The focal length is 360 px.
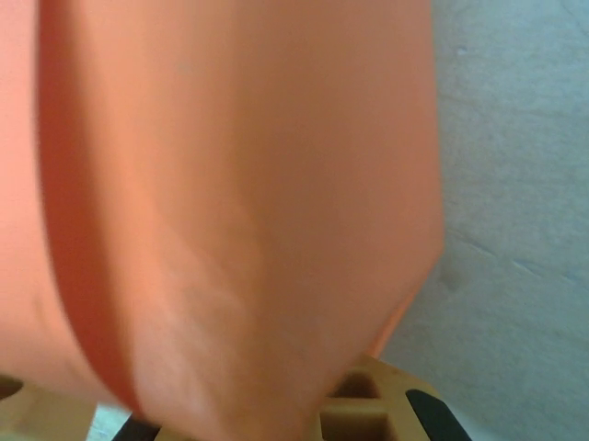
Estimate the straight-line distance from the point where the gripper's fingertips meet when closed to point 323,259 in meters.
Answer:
0.026

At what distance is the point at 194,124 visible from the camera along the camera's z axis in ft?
0.285

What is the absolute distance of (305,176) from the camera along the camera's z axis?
8.6 centimetres

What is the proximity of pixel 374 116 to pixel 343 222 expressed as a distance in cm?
2.6

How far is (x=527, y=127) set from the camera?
0.242 feet

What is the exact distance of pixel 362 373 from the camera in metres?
0.072

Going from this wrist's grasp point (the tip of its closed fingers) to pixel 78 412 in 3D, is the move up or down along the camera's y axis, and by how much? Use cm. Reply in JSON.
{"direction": "down", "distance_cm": 2.7}

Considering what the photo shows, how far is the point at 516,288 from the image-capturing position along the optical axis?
7.8cm

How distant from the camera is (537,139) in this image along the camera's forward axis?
0.239ft

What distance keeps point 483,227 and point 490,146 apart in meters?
0.018

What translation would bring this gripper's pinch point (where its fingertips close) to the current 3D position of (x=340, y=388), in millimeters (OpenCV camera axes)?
(9, 1, -20)

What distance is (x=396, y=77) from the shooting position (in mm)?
85

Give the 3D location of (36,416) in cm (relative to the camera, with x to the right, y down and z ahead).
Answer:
(-7.4, 5.7, 10.4)

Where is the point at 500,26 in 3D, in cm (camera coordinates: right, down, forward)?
(4.3, -4.0, 7.4)

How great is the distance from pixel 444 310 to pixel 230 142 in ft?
0.213

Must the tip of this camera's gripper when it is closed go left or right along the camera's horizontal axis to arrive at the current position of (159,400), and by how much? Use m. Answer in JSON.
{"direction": "left", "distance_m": 0.023}

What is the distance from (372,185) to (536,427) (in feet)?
0.211

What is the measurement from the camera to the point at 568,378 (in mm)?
75

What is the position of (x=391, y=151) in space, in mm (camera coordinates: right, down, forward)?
(23, -16, 86)

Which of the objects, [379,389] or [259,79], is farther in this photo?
[259,79]

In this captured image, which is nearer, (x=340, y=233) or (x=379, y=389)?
(x=379, y=389)

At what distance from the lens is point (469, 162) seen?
0.263ft

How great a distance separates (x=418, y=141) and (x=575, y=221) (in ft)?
0.116
